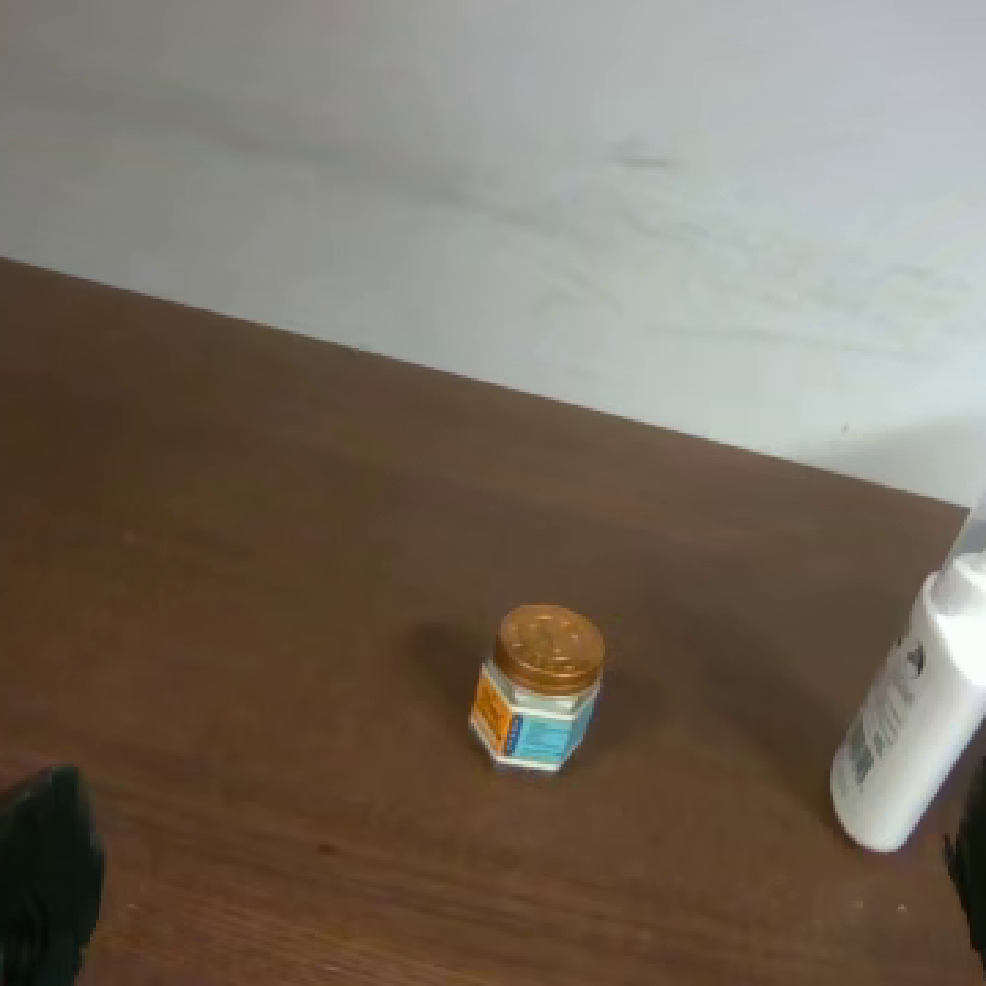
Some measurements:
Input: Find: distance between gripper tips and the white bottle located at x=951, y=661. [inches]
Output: 9.4 inches.
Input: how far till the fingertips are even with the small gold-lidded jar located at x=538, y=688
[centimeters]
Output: 17.9 centimeters.
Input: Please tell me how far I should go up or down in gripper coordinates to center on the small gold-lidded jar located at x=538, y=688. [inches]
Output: 4.9 inches down.
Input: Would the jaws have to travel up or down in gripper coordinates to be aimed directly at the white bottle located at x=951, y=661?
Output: Down.
